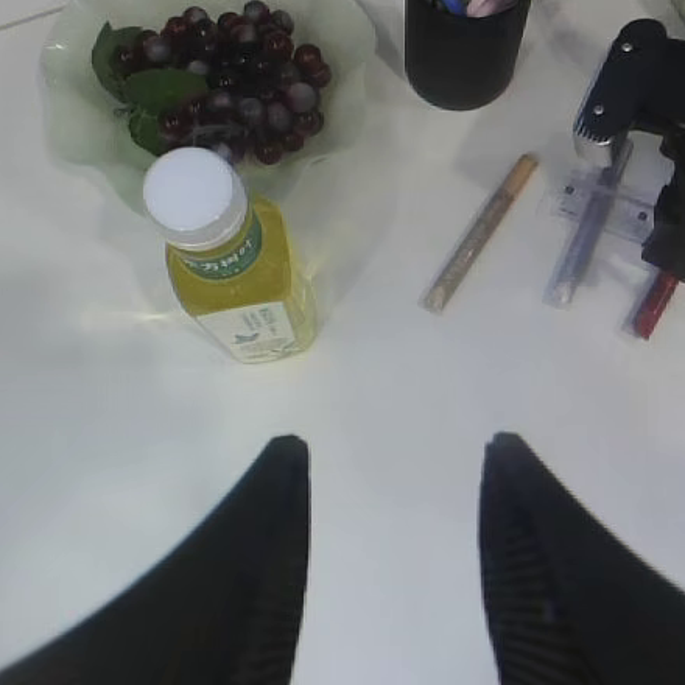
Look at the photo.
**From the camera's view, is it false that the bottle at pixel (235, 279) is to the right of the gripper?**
Yes.

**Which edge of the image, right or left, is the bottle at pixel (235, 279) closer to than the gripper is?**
Left.

